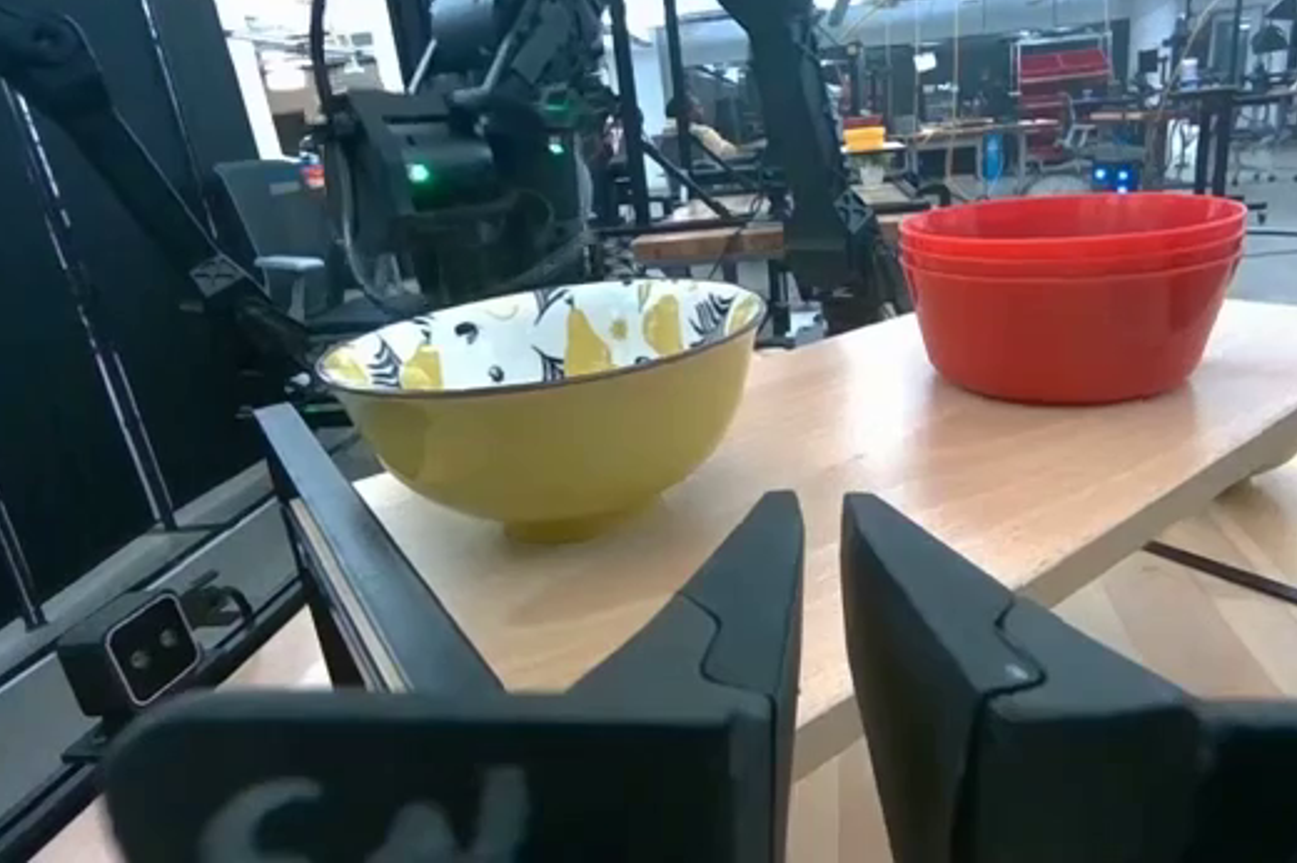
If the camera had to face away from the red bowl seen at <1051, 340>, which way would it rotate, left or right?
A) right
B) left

B

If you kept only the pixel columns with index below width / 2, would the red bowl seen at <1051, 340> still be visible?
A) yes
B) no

B

